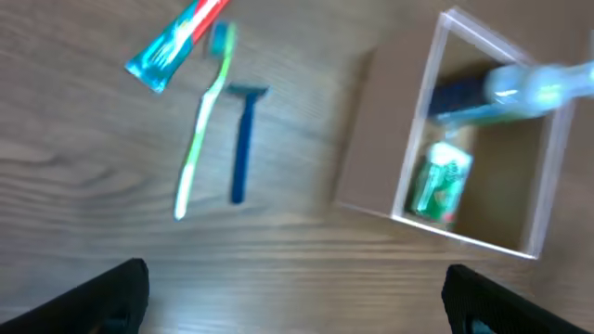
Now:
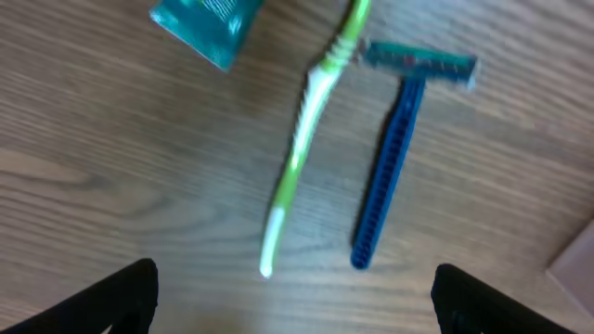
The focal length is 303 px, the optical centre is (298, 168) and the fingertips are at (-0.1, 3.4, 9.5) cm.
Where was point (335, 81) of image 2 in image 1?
[215, 100]
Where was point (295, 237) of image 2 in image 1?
[196, 191]
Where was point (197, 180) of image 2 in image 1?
[133, 158]
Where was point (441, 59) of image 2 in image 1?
[258, 88]
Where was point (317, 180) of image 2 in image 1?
[208, 153]
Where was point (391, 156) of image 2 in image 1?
[246, 137]
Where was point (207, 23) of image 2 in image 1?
[154, 69]
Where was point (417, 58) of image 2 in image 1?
[249, 88]
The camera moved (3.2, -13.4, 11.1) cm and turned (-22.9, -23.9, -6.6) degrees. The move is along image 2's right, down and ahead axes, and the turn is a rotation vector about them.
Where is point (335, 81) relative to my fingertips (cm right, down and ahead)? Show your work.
Same point in image 1: (215, 100)
Lens distortion: small
Corrected for the turn = (215, 100) rotated by (22.9, 23.9, 6.6) degrees = (360, -50)
Disparity in y = -50 − 81 = -131 px
Pixels from centre = -50 − 168 = -218 px
Depth = (focal length × move down − pixels from centre × move ahead) ÷ disparity = (303 × (-13.4) − (-218) × 11.1) ÷ (-131) = (-4060.2 − (-2419.8)) ÷ (-131) = -1640.4 ÷ (-131) = 12.5 cm
Right of the camera = (x − centre x) × depth ÷ focal length = (335 − 298) × 12.5 ÷ 303 = 1.5 cm
Down from the camera = (y − centre y) × depth ÷ focal length = (81 − 168) × 12.5 ÷ 303 = -3.6 cm
Offset = (right, down, depth) − fingertips = (1.5, -3.6, 12.5) − (-0.1, 3.4, 9.5) = (1.6, -7.0, 3.0) cm
Is that point where the fingertips would close? no
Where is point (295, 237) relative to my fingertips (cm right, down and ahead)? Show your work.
Same point in image 1: (196, 191)
Lens distortion: small
Corrected for the turn = (196, 191) rotated by (22.9, 23.9, 6.6) degrees = (331, 62)
Disparity in y = 62 − 237 = -175 px
Pixels from centre = 62 − 168 = -106 px
Depth = (focal length × move down − pixels from centre × move ahead) ÷ disparity = (303 × (-13.4) − (-106) × 11.1) ÷ (-175) = (-4060.2 − (-1176.6)) ÷ (-175) = -2883.6 ÷ (-175) = 16.5 cm
Right of the camera = (x − centre x) × depth ÷ focal length = (295 − 298) × 16.5 ÷ 303 = -0.2 cm
Down from the camera = (y − centre y) × depth ÷ focal length = (237 − 168) × 16.5 ÷ 303 = 3.8 cm
Offset = (right, down, depth) − fingertips = (-0.2, 3.8, 16.5) − (-0.1, 3.4, 9.5) = (-0.1, 0.4, 7.0) cm
Is that point where the fingertips would close? no
